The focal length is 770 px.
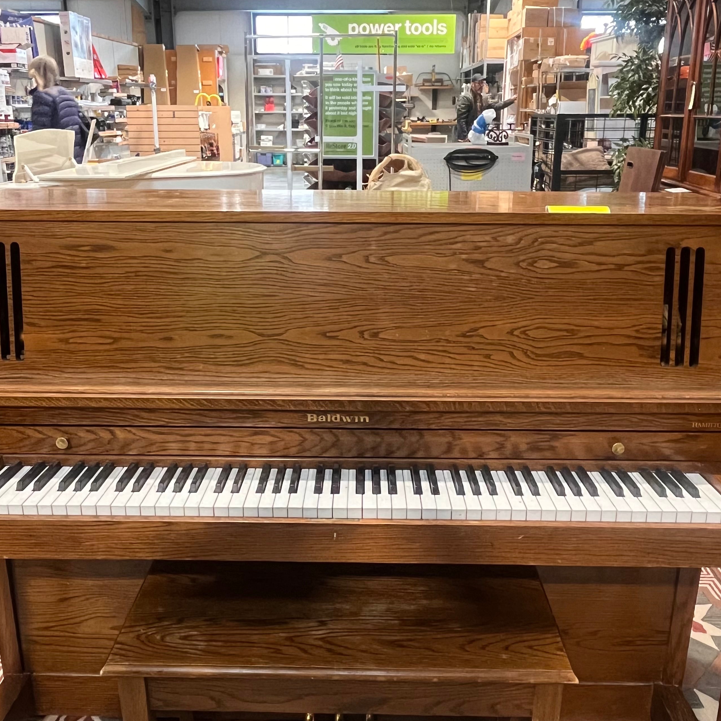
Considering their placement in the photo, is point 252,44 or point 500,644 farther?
point 252,44

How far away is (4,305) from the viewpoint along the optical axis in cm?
155

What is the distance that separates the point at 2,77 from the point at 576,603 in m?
7.77

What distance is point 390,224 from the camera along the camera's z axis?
1.53 m

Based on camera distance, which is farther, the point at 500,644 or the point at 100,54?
the point at 100,54

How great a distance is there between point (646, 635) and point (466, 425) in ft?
2.63

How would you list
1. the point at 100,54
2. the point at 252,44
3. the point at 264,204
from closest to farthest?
the point at 264,204
the point at 100,54
the point at 252,44

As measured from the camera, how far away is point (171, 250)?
1538mm

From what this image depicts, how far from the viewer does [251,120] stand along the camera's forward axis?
9.46 metres

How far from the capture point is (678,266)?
1.55 metres

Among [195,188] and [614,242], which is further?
[195,188]

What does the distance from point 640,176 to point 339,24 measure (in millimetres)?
12111

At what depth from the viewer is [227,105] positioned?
40.0ft

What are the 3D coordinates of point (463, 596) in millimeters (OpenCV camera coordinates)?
(208, 476, 1558)

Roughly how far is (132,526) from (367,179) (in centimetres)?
424

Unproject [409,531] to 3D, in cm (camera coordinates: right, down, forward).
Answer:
(9, 31, 139)

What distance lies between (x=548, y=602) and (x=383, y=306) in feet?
2.24

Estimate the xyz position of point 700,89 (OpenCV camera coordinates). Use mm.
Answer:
(2032, -1620, 4656)

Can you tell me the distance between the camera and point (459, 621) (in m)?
1.49

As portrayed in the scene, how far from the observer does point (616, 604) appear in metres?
1.83

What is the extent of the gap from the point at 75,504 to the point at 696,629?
1858mm

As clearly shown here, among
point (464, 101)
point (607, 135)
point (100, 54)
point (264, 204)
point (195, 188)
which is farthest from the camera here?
point (100, 54)

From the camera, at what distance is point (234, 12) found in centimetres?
1485
